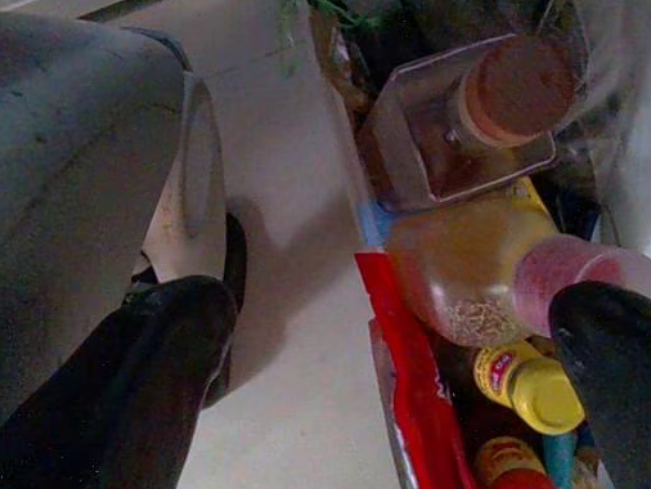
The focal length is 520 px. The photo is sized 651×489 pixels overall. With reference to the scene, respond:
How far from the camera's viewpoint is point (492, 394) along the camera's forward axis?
0.28 metres

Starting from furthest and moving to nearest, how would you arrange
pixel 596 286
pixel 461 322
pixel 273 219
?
pixel 273 219 > pixel 461 322 > pixel 596 286

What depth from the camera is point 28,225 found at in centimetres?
10.0

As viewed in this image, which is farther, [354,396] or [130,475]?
[354,396]

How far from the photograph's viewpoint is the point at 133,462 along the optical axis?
0.211 ft

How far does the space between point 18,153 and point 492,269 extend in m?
0.19

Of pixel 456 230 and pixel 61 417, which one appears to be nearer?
pixel 61 417

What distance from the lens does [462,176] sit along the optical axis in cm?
22.6

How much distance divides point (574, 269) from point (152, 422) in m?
0.14

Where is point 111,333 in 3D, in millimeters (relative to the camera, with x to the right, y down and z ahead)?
(-30, 12, 73)

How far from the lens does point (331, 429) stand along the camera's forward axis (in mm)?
616

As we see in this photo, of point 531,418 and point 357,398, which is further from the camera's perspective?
point 357,398

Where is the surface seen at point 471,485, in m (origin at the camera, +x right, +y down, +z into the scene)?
(0.076, 0.126, 0.267)

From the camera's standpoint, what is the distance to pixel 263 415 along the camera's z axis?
2.018 feet

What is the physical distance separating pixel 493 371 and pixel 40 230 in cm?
23.4

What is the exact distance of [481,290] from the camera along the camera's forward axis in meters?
0.24

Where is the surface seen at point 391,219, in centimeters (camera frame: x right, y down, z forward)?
(4.0, -1.5, 31.6)

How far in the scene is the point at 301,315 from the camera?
611 mm

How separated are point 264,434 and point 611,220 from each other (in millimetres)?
460

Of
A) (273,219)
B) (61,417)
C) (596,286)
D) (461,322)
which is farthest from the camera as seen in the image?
(273,219)

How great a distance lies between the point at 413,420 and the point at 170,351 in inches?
9.25

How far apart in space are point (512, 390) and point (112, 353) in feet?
0.78

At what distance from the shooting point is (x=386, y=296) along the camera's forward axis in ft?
0.98
